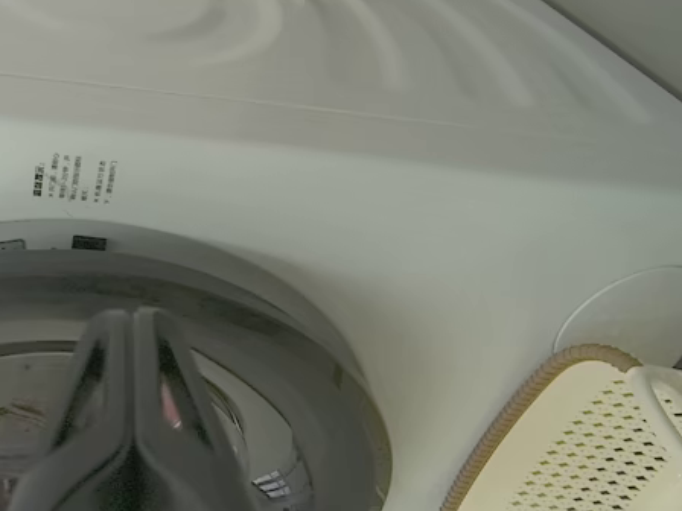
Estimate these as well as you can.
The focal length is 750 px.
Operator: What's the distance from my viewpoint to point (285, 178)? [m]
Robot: 0.444
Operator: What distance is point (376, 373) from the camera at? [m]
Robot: 0.573
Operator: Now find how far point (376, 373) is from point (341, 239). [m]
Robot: 0.131
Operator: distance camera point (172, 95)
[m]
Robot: 0.439
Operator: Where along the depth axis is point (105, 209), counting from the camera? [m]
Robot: 0.423
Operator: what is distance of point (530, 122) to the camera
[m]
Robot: 0.543
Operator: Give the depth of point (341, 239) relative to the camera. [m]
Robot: 0.485
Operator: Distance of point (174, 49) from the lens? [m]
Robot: 0.487
